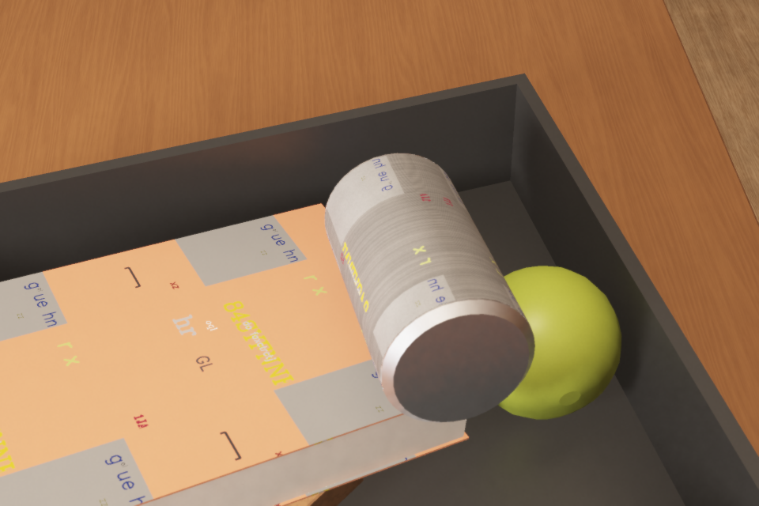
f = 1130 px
how far away is the can at <426, 291> from the camera in this shot
Reply in plain English.
=> Approximately 17.9 inches.
Please determine whether the spot at <494, 42> is closer to the camera than the spot at <724, 369>.
=> nope
Which object lies further away from the lens, the spot at <0, 273> or the spot at <232, 455>? Reply in plain English.
=> The spot at <0, 273> is further away.
Depth estimate for the spot at <585, 305>, please. Reply in plain English.
=> Approximately 20.1 inches.
